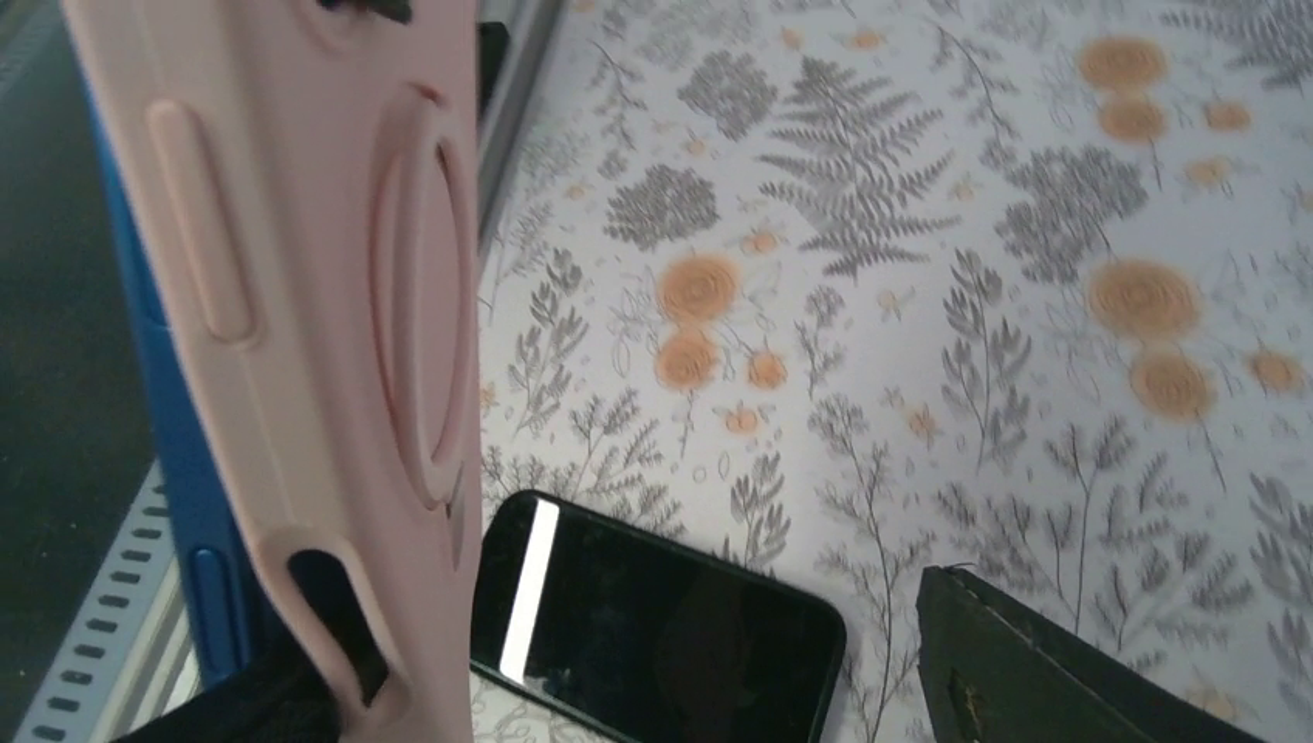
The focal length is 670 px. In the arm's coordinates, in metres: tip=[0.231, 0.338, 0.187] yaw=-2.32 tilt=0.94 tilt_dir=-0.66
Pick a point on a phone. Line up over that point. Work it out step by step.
Phone: pixel (672, 649)
Spot straight below the gripper: (739, 687)
Offset right in the image: about -0.024 m
Offset up in the image: about 0.013 m
Image right, in the arm's axes = (cos(yaw), sin(yaw)) = (cos(-2.32), sin(-2.32)) = (-0.681, -0.732)
Image up, in the arm's axes = (-sin(yaw), cos(yaw)) = (0.732, -0.681)
Move = offset right * image right + offset up * image up = -0.024 * (-0.681, -0.732) + 0.013 * (0.732, -0.681) = (0.026, 0.009) m
Goal = tip + move = (0.231, 0.338) + (0.026, 0.009) = (0.257, 0.347) m
Distance to move = sqrt(0.026^2 + 0.009^2) = 0.028 m
Lined up to begin with (within 0.02 m)? 0.028 >= 0.02, so no
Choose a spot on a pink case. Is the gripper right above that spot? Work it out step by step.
Pink case: pixel (285, 107)
Spot straight below the gripper: (739, 687)
Offset right in the image: about -0.018 m
Offset up in the image: about 0.023 m
Image right, in the arm's axes = (cos(yaw), sin(yaw)) = (cos(-2.32), sin(-2.32)) = (-0.681, -0.732)
Image up, in the arm's axes = (-sin(yaw), cos(yaw)) = (0.732, -0.681)
Move = offset right * image right + offset up * image up = -0.018 * (-0.681, -0.732) + 0.023 * (0.732, -0.681) = (0.029, -0.002) m
Goal = tip + move = (0.231, 0.338) + (0.029, -0.002) = (0.260, 0.336) m
Distance to move = sqrt(0.029^2 + (-0.002)^2) = 0.029 m
Lined up (within 0.02 m)? 0.029 >= 0.02, so no
